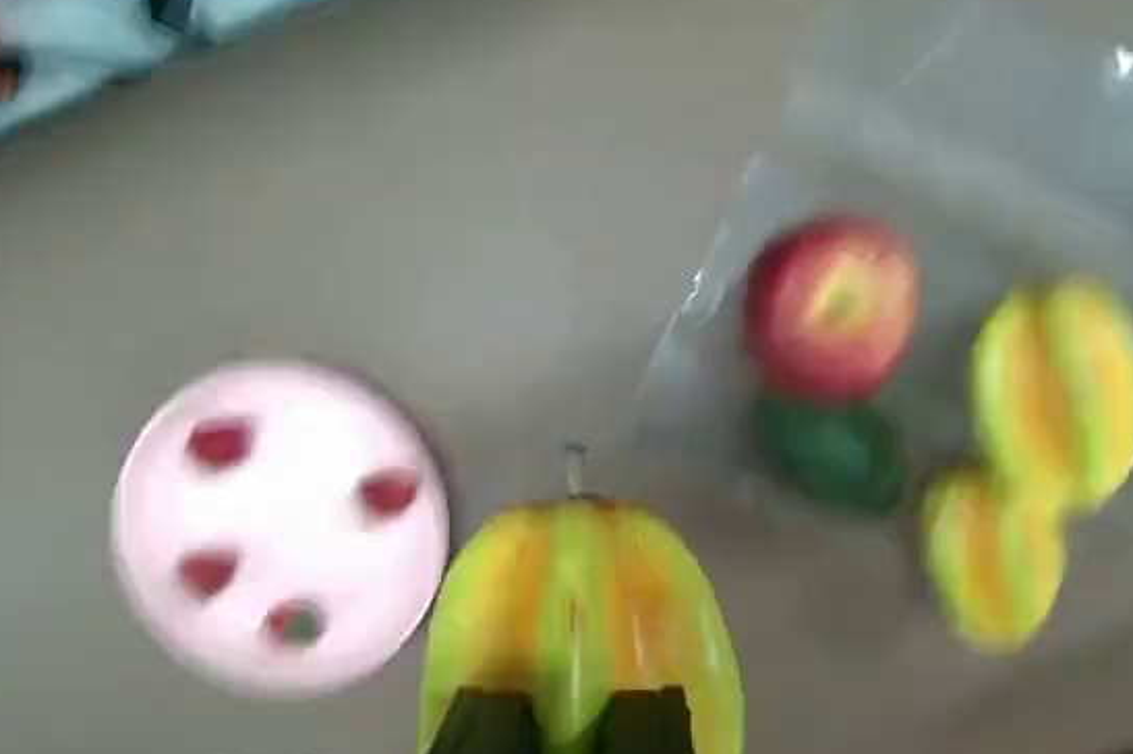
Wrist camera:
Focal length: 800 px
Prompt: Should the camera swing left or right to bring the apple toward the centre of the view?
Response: right

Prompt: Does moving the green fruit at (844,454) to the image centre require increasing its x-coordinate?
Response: no

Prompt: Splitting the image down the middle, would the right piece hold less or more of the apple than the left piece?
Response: more

